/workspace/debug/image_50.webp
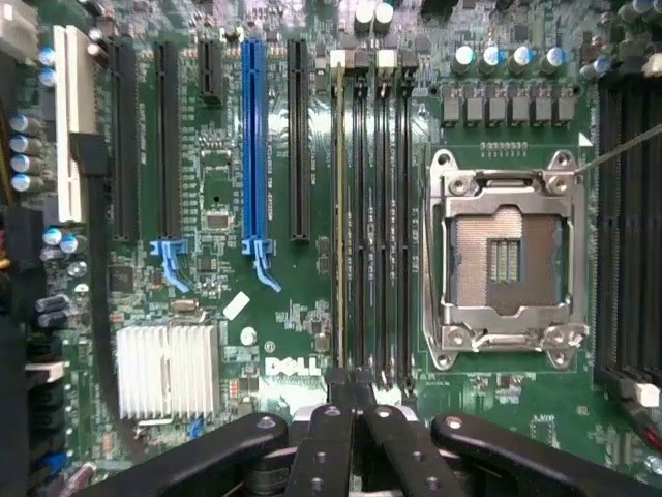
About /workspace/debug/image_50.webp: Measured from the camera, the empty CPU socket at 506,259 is 19cm away.
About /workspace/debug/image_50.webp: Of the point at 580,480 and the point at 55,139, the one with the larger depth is the point at 55,139.
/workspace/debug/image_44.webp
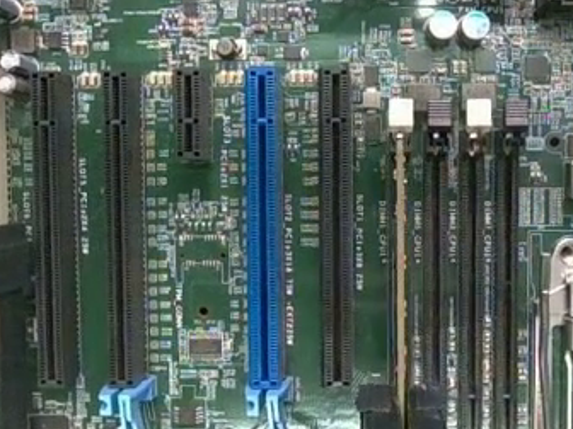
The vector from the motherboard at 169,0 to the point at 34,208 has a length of 7cm.
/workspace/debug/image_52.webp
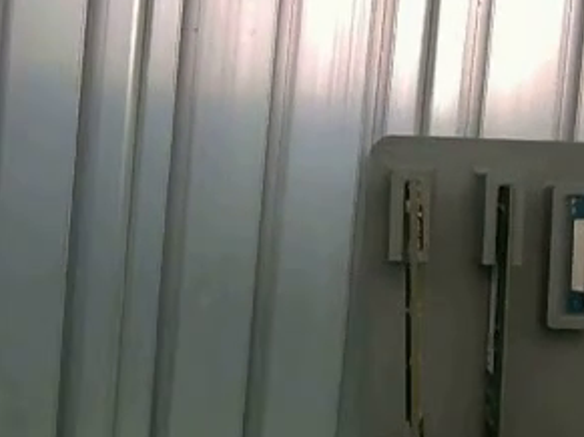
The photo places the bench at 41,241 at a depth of 34cm.
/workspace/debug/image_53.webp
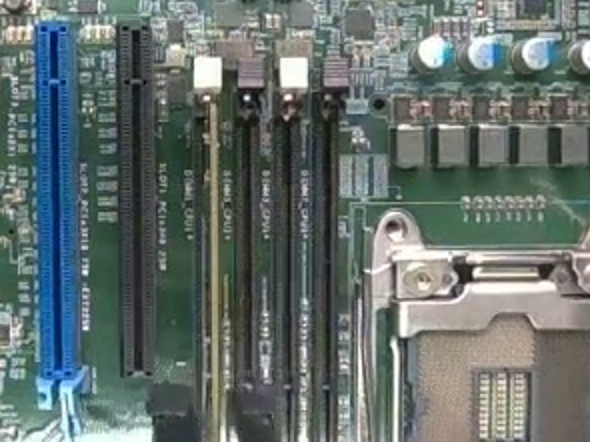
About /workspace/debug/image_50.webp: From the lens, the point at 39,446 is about 19cm away.
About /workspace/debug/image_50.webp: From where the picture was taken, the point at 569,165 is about 19cm away.
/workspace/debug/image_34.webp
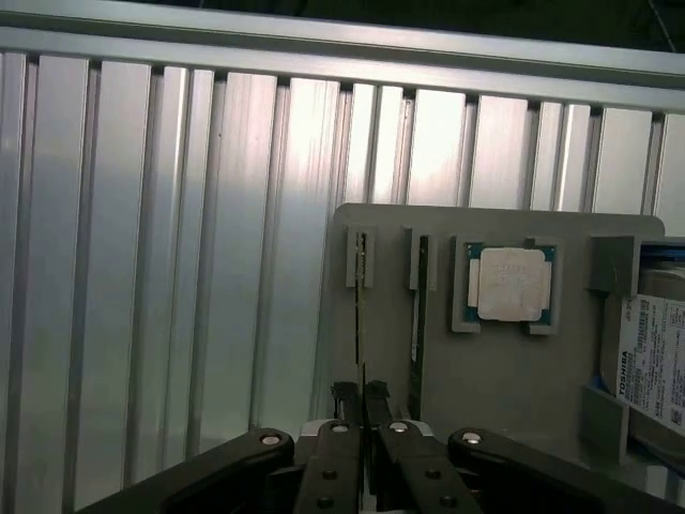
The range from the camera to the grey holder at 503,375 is 26cm.
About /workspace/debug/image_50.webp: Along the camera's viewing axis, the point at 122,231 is 19cm out.
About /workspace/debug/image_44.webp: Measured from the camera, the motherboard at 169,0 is 20cm away.
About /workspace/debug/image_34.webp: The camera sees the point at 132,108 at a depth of 26cm.
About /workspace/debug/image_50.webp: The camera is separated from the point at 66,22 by 19cm.
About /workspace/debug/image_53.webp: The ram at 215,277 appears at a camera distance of 21cm.
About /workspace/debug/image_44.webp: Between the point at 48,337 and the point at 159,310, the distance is 3cm.
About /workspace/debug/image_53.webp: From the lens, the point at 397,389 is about 22cm away.
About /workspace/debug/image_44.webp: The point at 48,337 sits 20cm from the camera.
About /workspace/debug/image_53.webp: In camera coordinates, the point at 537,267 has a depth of 22cm.
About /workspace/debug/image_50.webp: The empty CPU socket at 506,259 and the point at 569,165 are 5cm apart.
